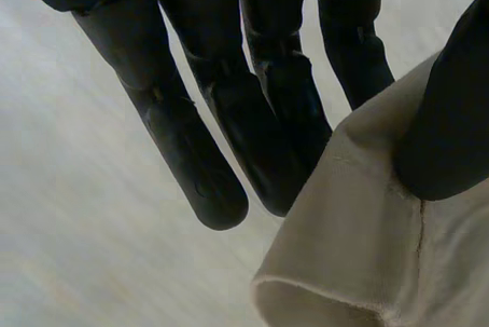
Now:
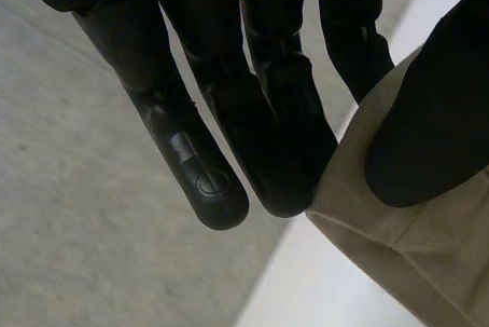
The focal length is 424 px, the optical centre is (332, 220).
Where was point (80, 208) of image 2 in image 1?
[243, 326]
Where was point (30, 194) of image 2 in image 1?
[215, 309]
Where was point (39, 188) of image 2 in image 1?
[221, 306]
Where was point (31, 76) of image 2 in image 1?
[239, 228]
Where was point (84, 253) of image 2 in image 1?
out of view
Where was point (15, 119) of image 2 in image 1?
[221, 255]
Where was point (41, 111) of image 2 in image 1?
[238, 252]
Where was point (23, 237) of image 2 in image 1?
out of view
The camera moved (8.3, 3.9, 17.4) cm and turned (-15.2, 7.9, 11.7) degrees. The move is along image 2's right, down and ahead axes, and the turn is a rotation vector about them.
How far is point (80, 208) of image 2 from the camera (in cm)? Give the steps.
Same point in image 1: (243, 326)
Lens distortion: small
With the camera's turn undone = (243, 326) rotated by (15.2, -7.9, -11.7) degrees = (197, 235)
Shift in x = 197 - 80 = 117 px
Pixels from centre = 197 - 332 = -135 px
Depth = (focal length · move right - pixels from centre · move ahead) / shift = (424 · 8.3 - (-135) · 17.4) / 117 = (3519.2 - (-2349)) / 117 = 5868.2 / 117 = 50.2 cm
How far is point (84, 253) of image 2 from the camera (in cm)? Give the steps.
Same point in image 1: out of view, so can't triangulate
Depth ≈ 49.8 cm
